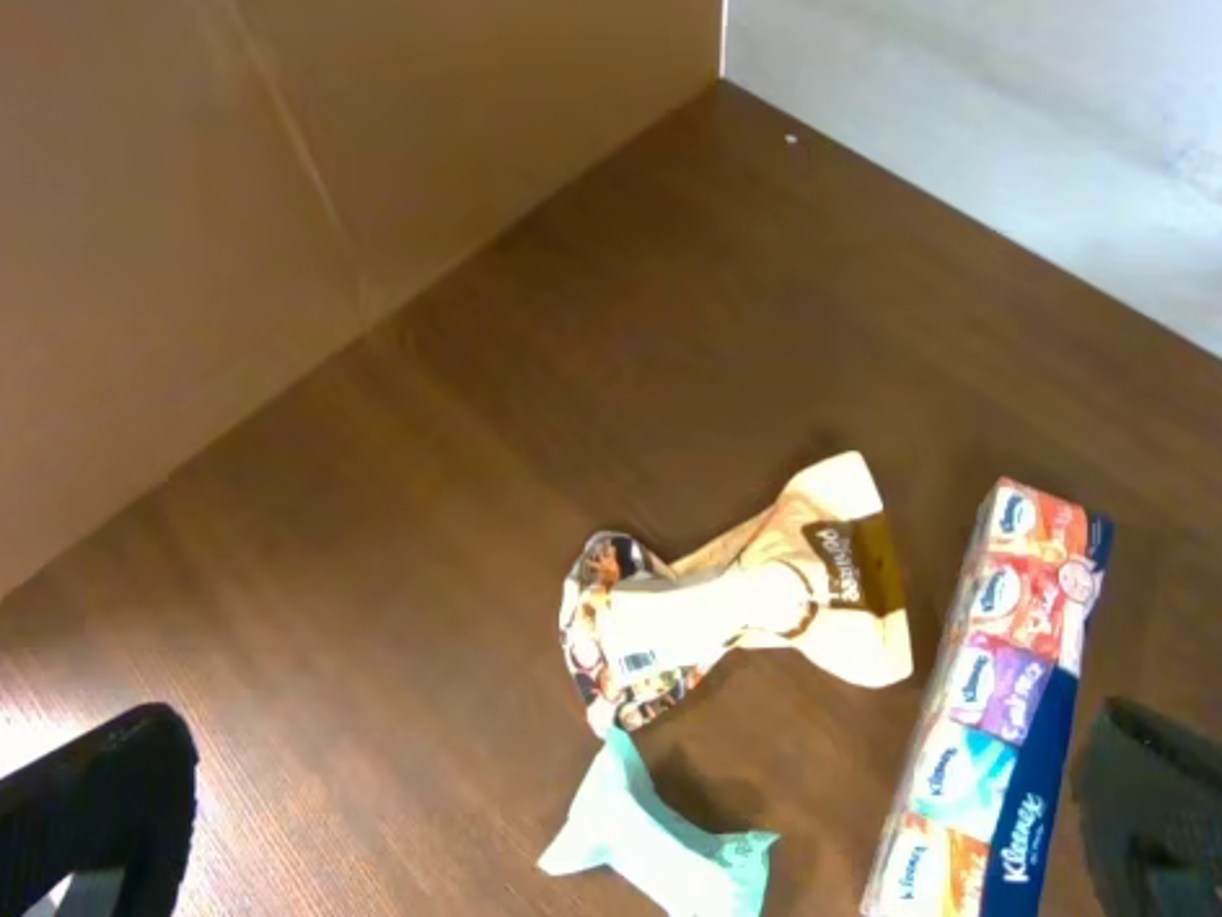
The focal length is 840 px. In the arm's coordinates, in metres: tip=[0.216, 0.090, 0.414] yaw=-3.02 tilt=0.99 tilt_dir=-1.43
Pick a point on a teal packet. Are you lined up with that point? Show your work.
Teal packet: at (697, 869)
Spot straight below the gripper: (678, 909)
Error right in the picture ~ 0.010 m
Error up in the picture ~ 0.017 m
Picture right, in the arm's axes = (cos(yaw), sin(yaw)) = (cos(-3.02), sin(-3.02)) = (-0.993, -0.121)
Picture up, in the arm's axes = (-sin(yaw), cos(yaw)) = (0.121, -0.993)
Move = error right * picture right + error up * picture up = 0.010 * (-0.993, -0.121) + 0.017 * (0.121, -0.993) = (-0.008, -0.018) m
Goal = tip + move = (0.216, 0.090) + (-0.008, -0.018) = (0.208, 0.072) m
Distance to move = sqrt((-0.008)**2 + (-0.018)**2) = 0.01970 m
Lined up (within 0.02 m)? 0.01970 < 0.02, so yes
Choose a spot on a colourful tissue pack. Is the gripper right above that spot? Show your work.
Colourful tissue pack: at (972, 817)
Spot straight below the gripper: (678, 909)
Error right in the picture ~ 0.152 m
Error up in the picture ~ 0.041 m
Picture right, in the arm's axes = (cos(yaw), sin(yaw)) = (cos(-3.02), sin(-3.02)) = (-0.993, -0.121)
Picture up, in the arm's axes = (-sin(yaw), cos(yaw)) = (0.121, -0.993)
Move = error right * picture right + error up * picture up = 0.152 * (-0.993, -0.121) + 0.041 * (0.121, -0.993) = (-0.146, -0.059) m
Goal = tip + move = (0.216, 0.090) + (-0.146, -0.059) = (0.070, 0.031) m
Distance to move = sqrt((-0.146)**2 + (-0.059)**2) = 0.157 m
Lined up (within 0.02 m)? 0.157 >= 0.02, so no
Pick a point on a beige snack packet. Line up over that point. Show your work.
Beige snack packet: at (788, 584)
Spot straight below the gripper: (678, 909)
Error right in the picture ~ 0.067 m
Error up in the picture ~ 0.176 m
Picture right, in the arm's axes = (cos(yaw), sin(yaw)) = (cos(-3.02), sin(-3.02)) = (-0.993, -0.121)
Picture up, in the arm's axes = (-sin(yaw), cos(yaw)) = (0.121, -0.993)
Move = error right * picture right + error up * picture up = 0.067 * (-0.993, -0.121) + 0.176 * (0.121, -0.993) = (-0.045, -0.183) m
Goal = tip + move = (0.216, 0.090) + (-0.045, -0.183) = (0.171, -0.093) m
Distance to move = sqrt((-0.045)**2 + (-0.183)**2) = 0.188 m
Lined up already (within 0.02 m)? 0.188 >= 0.02, so no
